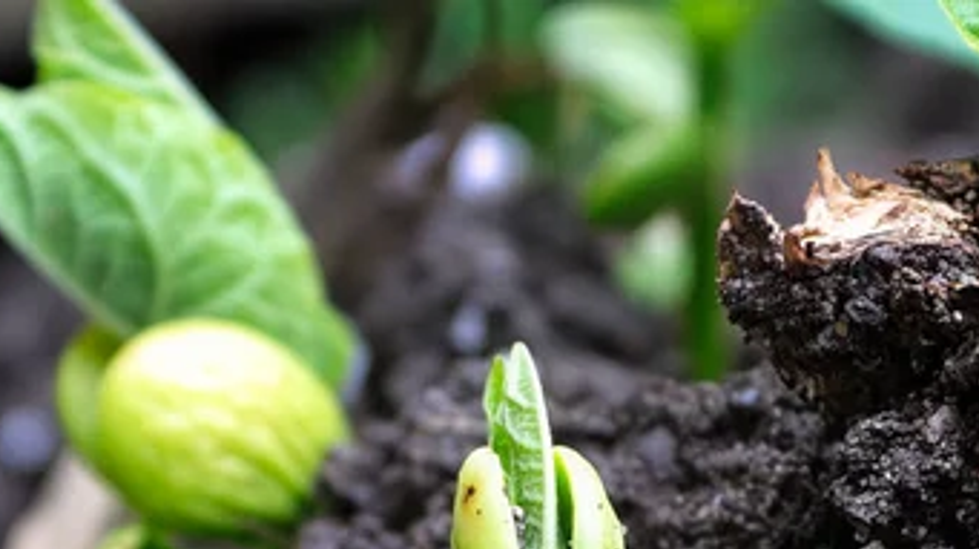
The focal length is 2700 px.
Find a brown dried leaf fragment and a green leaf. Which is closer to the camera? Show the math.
Brown dried leaf fragment: at (865, 217), depth: about 18.8 cm
Green leaf: at (127, 205), depth: about 23.3 cm
Compare the depths: 18.8 < 23.3
Answer: brown dried leaf fragment
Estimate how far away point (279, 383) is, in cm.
22.3
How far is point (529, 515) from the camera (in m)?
0.177
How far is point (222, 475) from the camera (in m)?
0.220
